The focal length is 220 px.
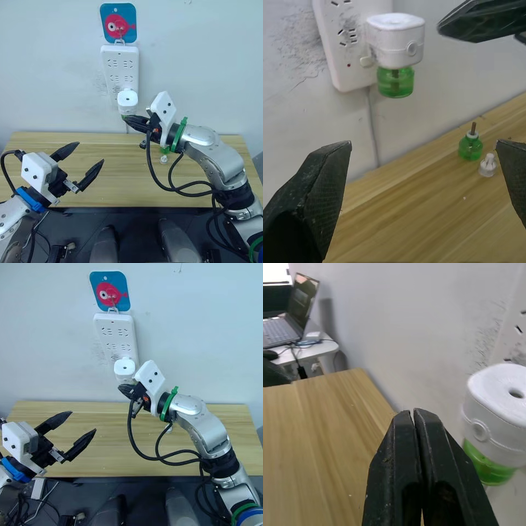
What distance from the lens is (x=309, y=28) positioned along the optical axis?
24.3 cm

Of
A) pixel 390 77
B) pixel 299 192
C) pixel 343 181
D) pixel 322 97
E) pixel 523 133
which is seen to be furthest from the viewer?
pixel 523 133

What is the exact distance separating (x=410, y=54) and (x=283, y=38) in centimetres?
13.9

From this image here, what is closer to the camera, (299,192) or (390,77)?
(299,192)

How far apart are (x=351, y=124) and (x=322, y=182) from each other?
27.6 cm

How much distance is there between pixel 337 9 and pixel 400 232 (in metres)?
0.29

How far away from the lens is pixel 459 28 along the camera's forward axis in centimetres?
14.3

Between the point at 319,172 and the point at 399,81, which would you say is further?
the point at 399,81

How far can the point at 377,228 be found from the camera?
0.32m

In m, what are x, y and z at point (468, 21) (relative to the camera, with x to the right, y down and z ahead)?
(0.048, -0.072, 0.137)

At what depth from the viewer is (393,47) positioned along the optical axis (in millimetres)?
210

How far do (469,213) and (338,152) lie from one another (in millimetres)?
294

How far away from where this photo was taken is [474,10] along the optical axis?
0.438 feet

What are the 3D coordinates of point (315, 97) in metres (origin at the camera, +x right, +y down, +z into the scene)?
(-0.103, -0.044, 0.285)

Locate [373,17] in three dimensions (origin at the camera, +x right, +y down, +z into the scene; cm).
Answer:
(-2.1, -11.8, 22.2)

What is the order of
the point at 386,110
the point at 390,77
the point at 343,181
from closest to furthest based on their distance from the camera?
the point at 343,181 → the point at 390,77 → the point at 386,110

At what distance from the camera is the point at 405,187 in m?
0.38

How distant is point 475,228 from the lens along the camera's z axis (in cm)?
30.0

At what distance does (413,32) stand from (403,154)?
0.29 m

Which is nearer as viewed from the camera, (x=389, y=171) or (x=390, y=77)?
(x=390, y=77)

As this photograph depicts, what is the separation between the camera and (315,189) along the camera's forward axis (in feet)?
0.22

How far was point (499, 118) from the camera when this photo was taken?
50.7 centimetres

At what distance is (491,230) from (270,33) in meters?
0.36
